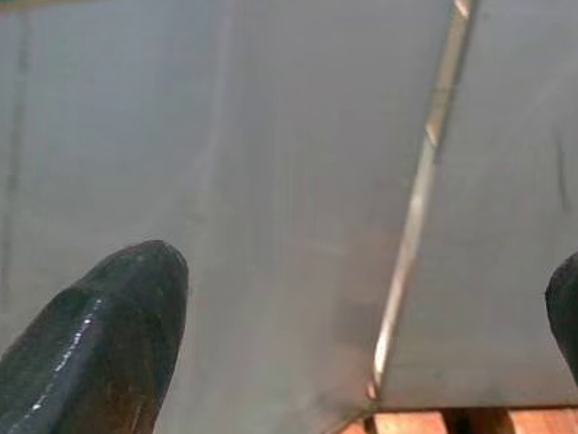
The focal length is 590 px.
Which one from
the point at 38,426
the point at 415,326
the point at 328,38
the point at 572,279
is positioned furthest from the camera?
the point at 415,326

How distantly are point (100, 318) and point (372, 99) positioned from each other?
0.44 m

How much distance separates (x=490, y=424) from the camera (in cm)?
84.4

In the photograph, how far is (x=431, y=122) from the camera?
50.4 cm

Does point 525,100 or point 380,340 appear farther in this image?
point 380,340

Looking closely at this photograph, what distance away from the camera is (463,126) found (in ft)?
1.66

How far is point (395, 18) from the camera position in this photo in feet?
1.47

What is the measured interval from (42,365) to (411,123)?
46.9 centimetres

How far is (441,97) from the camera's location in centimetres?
49.0

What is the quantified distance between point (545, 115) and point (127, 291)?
1.626ft

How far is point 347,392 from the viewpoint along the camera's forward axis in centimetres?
75.0

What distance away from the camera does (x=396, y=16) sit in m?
0.45

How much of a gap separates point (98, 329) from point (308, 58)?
0.38m

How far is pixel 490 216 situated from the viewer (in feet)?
1.87

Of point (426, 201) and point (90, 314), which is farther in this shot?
point (426, 201)

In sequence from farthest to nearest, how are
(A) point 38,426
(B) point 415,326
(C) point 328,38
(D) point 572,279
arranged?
(B) point 415,326 > (C) point 328,38 > (D) point 572,279 > (A) point 38,426

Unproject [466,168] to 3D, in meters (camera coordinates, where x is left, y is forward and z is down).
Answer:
(-0.163, 0.532, -0.045)

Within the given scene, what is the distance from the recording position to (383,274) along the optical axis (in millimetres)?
625

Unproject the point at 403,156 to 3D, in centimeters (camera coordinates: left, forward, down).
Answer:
(-10.4, 52.6, -5.4)

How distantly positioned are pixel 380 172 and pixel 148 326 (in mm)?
469

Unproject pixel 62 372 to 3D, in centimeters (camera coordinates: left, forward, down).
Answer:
(2.4, 6.5, 1.7)

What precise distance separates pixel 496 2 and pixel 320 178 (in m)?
0.20

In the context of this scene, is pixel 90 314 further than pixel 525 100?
No
